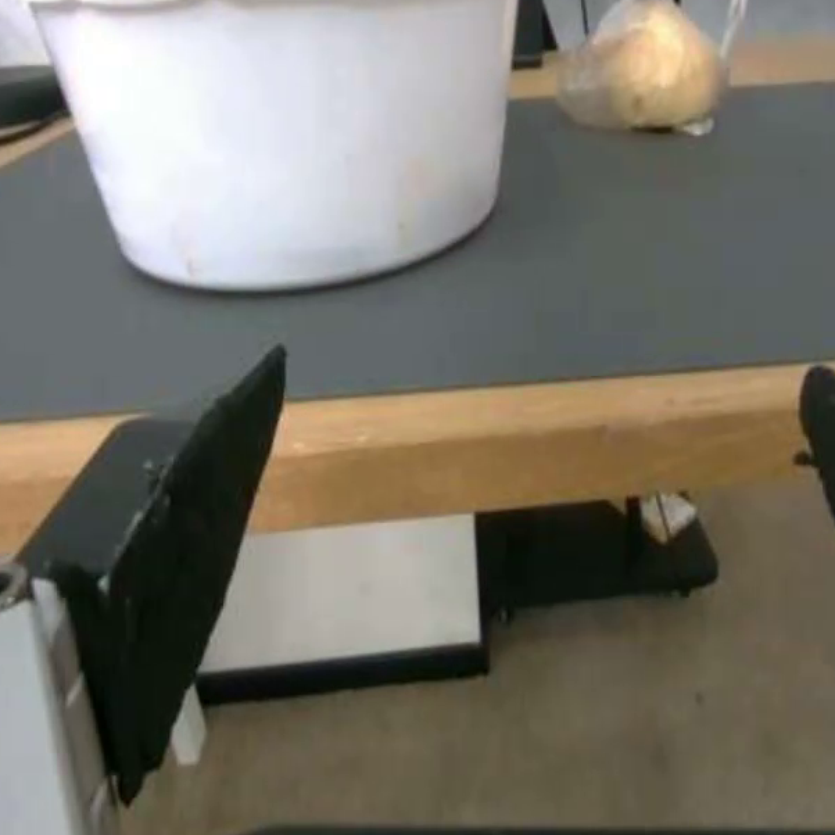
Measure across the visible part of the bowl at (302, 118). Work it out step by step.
Actual size ≈ 18.3 cm
Edges: (81, 139), (506, 99)
Apparent size = √((506 − 81)² + (139 − 99)²) = 427 px
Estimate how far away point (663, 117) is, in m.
0.453
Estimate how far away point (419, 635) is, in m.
1.168
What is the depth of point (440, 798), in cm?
105.2
